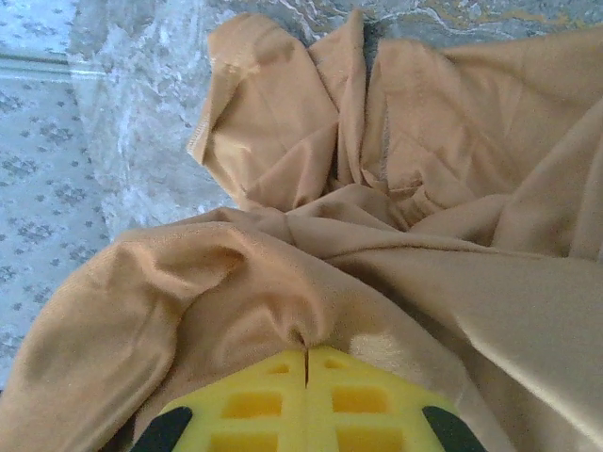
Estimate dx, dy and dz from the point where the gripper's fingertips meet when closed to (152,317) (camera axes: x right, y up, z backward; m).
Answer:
(-0.042, 0.011, -0.006)

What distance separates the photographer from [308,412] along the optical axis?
62 millimetres

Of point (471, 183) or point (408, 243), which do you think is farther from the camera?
point (471, 183)

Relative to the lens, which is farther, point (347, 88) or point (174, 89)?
point (174, 89)

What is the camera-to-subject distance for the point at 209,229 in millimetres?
93

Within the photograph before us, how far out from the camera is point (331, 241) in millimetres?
107

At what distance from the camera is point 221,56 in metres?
0.224

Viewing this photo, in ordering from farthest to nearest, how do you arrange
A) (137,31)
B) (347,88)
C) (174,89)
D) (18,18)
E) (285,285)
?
1. (18,18)
2. (137,31)
3. (174,89)
4. (347,88)
5. (285,285)

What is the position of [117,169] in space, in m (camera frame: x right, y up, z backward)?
(-0.268, 0.083, -0.528)

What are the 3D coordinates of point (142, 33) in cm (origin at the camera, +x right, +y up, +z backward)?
(-17.0, 20.6, -38.8)

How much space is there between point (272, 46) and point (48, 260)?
615 mm

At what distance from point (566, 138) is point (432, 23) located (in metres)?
0.085

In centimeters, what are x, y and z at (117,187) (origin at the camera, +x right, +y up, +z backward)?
(-27.6, 5.8, -54.5)

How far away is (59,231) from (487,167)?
71.3 cm

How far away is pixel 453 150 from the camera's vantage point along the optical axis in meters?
0.162

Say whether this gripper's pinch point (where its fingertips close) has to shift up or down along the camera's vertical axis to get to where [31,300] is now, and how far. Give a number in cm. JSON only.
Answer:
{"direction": "down", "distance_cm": 8.9}

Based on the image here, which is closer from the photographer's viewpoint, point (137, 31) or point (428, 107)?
point (428, 107)

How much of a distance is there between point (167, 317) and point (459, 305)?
7.8cm

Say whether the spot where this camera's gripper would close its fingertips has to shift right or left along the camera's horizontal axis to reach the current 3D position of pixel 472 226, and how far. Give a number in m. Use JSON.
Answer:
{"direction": "right", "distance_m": 0.059}

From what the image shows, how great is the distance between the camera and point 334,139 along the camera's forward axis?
7.92 inches

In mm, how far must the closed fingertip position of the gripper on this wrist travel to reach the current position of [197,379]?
32

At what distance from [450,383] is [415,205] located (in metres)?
0.092

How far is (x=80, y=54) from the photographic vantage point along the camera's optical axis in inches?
22.12

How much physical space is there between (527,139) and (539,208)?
37 mm

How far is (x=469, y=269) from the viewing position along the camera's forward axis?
0.101 meters

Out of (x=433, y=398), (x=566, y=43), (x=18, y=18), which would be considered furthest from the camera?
(x=18, y=18)

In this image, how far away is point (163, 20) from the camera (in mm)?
348
